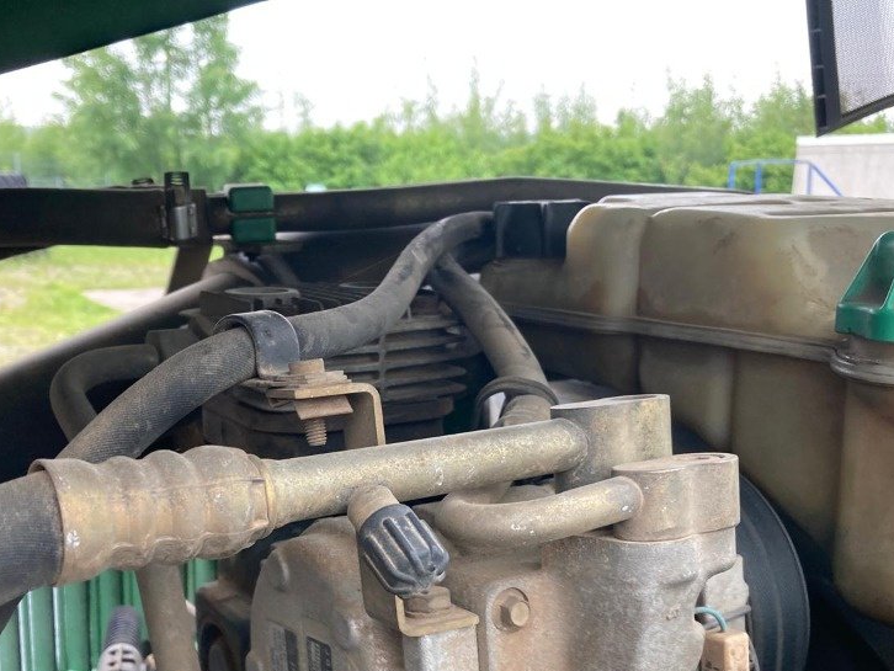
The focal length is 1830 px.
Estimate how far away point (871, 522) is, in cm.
114.6
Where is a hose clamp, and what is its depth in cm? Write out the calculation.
Position in the image: (267, 339)
Opposite edges: (235, 314), (296, 361)
Apparent size = √((296 - 235)² + (361 - 314)²) = 77 px
Physical size ≈ 4.5 cm
Distance from the camera = focal length × physical size / apparent size = 1830 × 4.5 / 77 = 106.9 cm
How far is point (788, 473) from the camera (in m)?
1.23
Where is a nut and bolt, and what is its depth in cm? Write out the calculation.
Position in the image: (310, 378)
Opposite edges: (306, 358), (318, 447)
Apparent size = √((318 - 306)² + (447 - 358)²) = 90 px
Physical size ≈ 5.3 cm
Distance from the camera = focal length × physical size / apparent size = 1830 × 5.3 / 90 = 107.8 cm
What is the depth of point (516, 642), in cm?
103.7
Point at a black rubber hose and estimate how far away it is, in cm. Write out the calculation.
Position in the image: (238, 351)
Opposite edges: (60, 453), (490, 220)
Apparent size = √((490 - 60)² + (453 - 220)²) = 489 px
Physical size ≈ 27.9 cm
Distance from the camera = focal length × physical size / apparent size = 1830 × 27.9 / 489 = 104.4 cm
